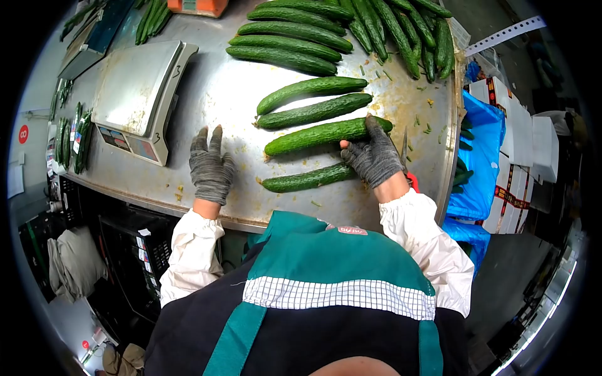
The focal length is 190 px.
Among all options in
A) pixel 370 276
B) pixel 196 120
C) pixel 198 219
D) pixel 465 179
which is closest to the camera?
pixel 370 276

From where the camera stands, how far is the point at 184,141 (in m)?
0.41

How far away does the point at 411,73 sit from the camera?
36.2 cm

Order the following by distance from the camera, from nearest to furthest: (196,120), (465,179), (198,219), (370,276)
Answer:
(370,276) → (198,219) → (196,120) → (465,179)

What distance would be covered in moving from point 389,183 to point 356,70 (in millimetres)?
279

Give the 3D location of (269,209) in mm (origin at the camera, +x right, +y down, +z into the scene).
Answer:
(-71, 46, 431)

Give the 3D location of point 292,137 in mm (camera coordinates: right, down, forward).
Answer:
(-14, -90, 327)

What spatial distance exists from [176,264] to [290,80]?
1.417 ft

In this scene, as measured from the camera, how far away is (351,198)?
1.408ft

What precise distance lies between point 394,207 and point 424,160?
226mm

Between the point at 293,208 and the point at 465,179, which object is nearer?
the point at 293,208

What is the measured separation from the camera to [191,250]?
0.942 feet

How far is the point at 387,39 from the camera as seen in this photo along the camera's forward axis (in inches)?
13.44

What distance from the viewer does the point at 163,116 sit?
1.063 ft

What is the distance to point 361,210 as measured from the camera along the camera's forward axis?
1.416 ft

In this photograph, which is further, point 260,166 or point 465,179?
point 465,179

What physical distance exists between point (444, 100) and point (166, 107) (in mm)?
691

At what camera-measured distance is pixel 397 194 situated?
27.7 centimetres

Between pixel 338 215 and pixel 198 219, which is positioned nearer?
pixel 198 219

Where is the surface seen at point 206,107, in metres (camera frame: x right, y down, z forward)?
(-0.226, -0.196, 0.391)

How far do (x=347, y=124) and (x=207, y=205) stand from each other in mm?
277

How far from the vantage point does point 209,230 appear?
294mm

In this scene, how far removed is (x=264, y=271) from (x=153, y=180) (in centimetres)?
45.5
